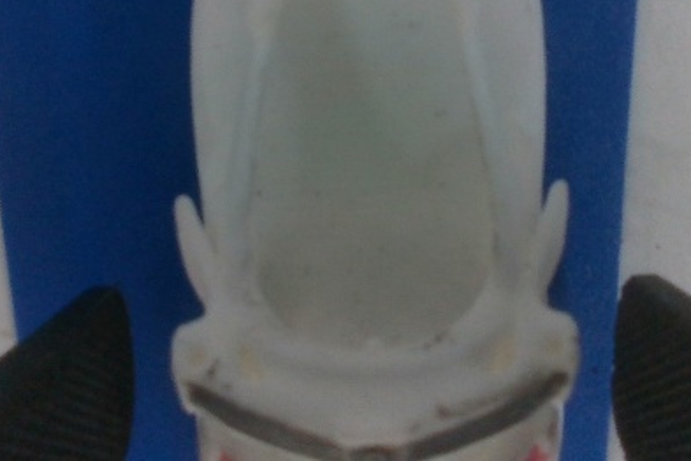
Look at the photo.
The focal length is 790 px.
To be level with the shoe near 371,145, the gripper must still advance 2 cm.
